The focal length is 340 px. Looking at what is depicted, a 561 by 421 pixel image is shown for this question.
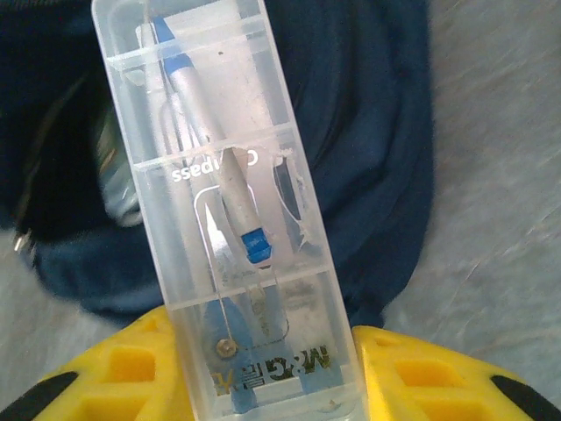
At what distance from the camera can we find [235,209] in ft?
0.267

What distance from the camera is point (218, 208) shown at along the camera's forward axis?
8.1 centimetres

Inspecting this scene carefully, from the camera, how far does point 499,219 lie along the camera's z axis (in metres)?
0.212

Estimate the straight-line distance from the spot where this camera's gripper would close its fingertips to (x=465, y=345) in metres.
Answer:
0.166

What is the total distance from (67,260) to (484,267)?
268 millimetres

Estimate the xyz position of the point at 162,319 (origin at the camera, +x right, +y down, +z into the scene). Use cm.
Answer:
(-2.9, 2.7, 8.1)

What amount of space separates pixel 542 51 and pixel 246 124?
0.235 metres

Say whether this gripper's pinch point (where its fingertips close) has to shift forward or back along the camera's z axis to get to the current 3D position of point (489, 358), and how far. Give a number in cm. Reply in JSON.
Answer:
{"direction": "forward", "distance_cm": 10.7}

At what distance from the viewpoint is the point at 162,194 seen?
0.082m

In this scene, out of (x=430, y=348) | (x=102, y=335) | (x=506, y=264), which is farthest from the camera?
(x=102, y=335)

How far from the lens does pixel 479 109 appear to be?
0.229 meters

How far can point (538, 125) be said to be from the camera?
21.2 centimetres

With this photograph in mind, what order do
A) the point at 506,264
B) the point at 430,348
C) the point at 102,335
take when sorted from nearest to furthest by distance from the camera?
the point at 430,348, the point at 506,264, the point at 102,335

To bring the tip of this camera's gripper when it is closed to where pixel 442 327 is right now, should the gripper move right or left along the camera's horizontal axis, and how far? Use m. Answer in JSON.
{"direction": "right", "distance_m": 0.099}

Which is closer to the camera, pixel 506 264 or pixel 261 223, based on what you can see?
pixel 261 223

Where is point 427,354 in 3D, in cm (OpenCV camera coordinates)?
(3.0, 3.1, 7.1)

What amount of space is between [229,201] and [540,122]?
0.222m

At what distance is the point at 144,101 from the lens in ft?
0.281

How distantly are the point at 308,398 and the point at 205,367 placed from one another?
0.026 m

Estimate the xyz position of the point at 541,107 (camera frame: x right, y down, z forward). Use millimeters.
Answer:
(161, -63, 213)

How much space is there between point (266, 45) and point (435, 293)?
0.195 metres

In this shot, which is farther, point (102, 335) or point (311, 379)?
point (102, 335)

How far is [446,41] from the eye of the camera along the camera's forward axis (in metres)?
0.248

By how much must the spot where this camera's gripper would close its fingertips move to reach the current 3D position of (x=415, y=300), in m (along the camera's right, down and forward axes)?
(0.086, 0.026, 0.132)

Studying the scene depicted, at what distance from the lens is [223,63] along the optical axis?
0.085 meters

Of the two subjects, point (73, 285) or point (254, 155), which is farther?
point (73, 285)

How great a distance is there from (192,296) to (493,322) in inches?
7.75
